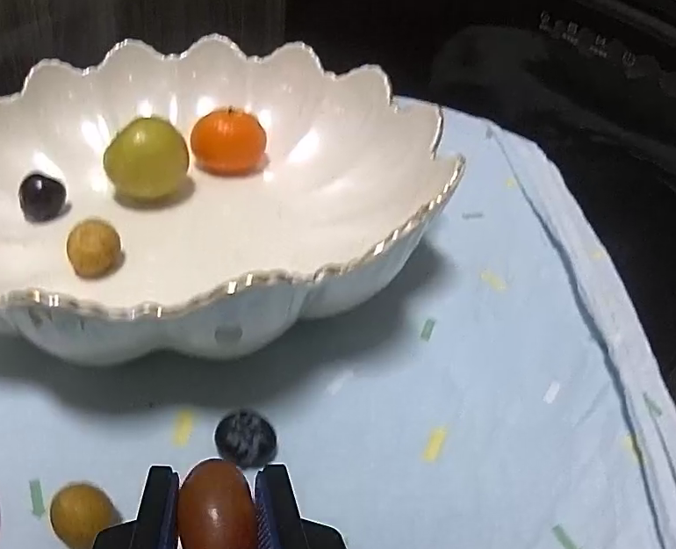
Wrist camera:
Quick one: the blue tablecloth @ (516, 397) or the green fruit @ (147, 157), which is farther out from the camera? green fruit
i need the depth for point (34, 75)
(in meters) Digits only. 0.307
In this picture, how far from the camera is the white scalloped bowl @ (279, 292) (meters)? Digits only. 0.162
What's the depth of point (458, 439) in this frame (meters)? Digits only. 0.202
